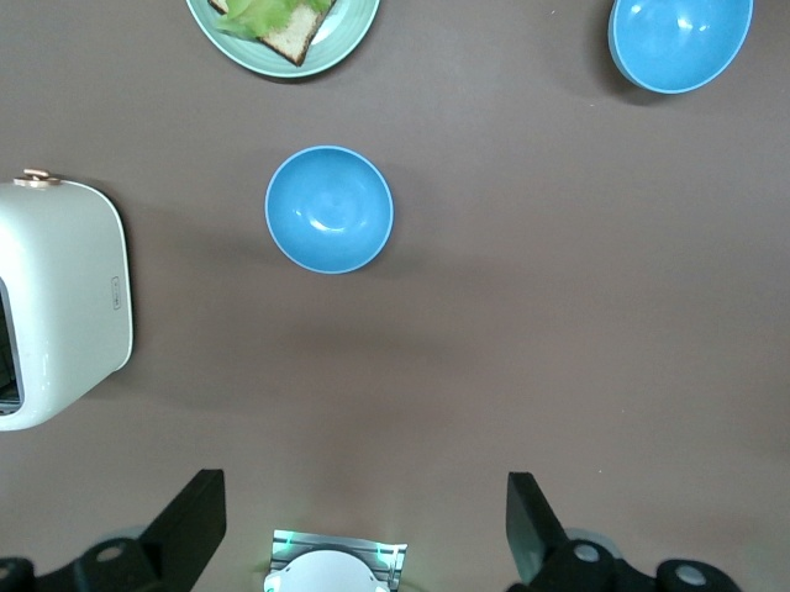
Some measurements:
the location of the green plate near (347, 24) relative to the blue bowl near (327, 209), in camera left/right, up/down, forward/back: 3 cm right, 18 cm up and 6 cm back
With respect to the white toaster, the blue bowl near (327, 209) is positioned to the right in the frame.
Toward the white toaster, the green plate near (347, 24) must move in the image in this vertical direction: down.
